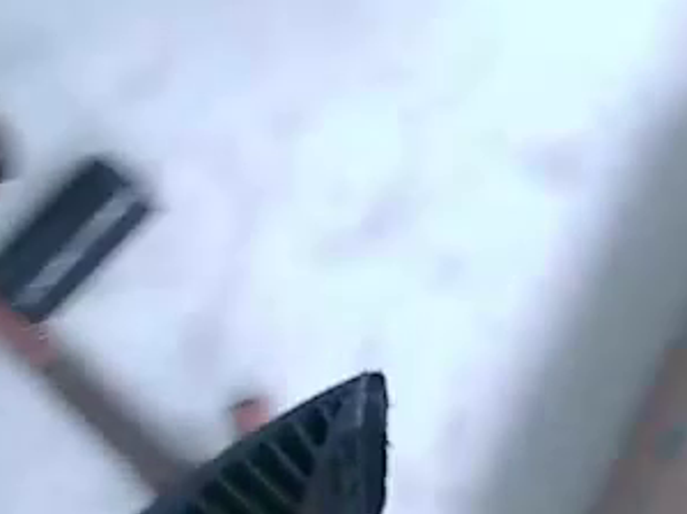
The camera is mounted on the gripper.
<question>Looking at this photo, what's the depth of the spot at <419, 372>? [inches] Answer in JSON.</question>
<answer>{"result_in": 9.1}</answer>
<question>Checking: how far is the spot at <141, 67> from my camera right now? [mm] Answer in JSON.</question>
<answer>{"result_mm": 225}</answer>
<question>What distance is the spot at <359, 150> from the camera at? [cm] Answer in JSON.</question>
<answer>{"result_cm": 22.5}</answer>
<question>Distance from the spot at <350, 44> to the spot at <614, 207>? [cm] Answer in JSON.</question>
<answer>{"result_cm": 6.8}</answer>
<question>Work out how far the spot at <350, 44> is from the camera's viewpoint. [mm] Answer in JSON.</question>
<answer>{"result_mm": 223}</answer>
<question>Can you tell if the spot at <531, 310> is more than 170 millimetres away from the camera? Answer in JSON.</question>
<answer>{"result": true}</answer>
